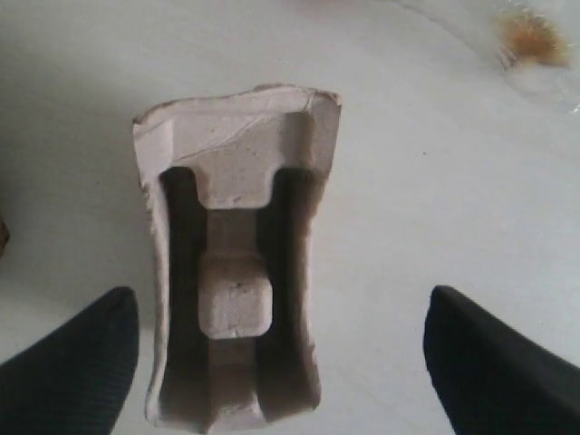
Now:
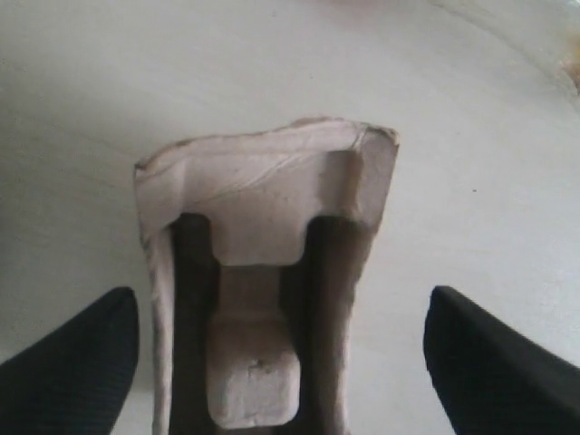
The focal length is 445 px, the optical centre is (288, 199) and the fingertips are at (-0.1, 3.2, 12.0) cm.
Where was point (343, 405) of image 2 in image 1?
[306, 318]
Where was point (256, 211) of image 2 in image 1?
[231, 164]
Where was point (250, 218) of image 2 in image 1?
[227, 170]
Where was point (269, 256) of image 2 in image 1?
[244, 201]
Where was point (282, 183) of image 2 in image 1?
[250, 140]
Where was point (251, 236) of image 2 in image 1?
[228, 184]
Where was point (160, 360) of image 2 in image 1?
[159, 280]
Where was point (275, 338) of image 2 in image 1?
[252, 267]
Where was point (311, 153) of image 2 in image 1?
[272, 115]
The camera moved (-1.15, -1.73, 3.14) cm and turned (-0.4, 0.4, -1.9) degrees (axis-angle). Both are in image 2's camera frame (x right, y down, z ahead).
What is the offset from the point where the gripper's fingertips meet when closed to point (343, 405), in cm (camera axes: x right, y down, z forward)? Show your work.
Same point in image 1: (306, 318)
Lens distortion: small
With the camera's turn undone = (306, 318) rotated by (0.4, -0.4, 1.9) degrees = (299, 315)
Disparity in y = 315 - 405 = -90 px
Pixels from centre = 315 - 199 = 116 px
Depth = (focal length × move down - pixels from centre × move ahead) / disparity = (445 × (-1.73) - 116 × 3.14) / (-90) = (-769.85 - 364.24) / (-90) = -1134.09 / (-90) = 12.6 cm
Right of the camera = (x - centre x) × depth / focal length = (343 - 288) × 12.6 / 445 = 1.6 cm
Down from the camera = (y - centre y) × depth / focal length = (405 - 199) × 12.6 / 445 = 5.8 cm
Offset = (right, down, depth) - fingertips = (1.6, 5.8, 12.6) - (-0.1, 3.2, 12.0) = (1.7, 2.6, 0.6) cm
If I closed now, would that point be between the fingertips? no
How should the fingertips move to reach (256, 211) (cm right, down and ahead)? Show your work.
Same point in image 1: (231, 164)
Lens distortion: small
With the camera's turn undone = (231, 164) rotated by (0.4, -0.4, 1.9) degrees = (229, 159)
Disparity in y = 159 - 211 = -52 px
Pixels from centre = 159 - 199 = -40 px
Depth = (focal length × move down - pixels from centre × move ahead) / disparity = (445 × (-1.73) - (-40) × 3.14) / (-52) = (-769.85 - (-125.6)) / (-52) = -644.25 / (-52) = 12.4 cm
Right of the camera = (x - centre x) × depth / focal length = (256 - 288) × 12.4 / 445 = -0.9 cm
Down from the camera = (y - centre y) × depth / focal length = (211 - 199) × 12.4 / 445 = 0.3 cm
Offset = (right, down, depth) - fingertips = (-0.9, 0.3, 12.4) - (-0.1, 3.2, 12.0) = (-0.8, -2.9, 0.4) cm
If I closed now, would that point be between the fingertips? no
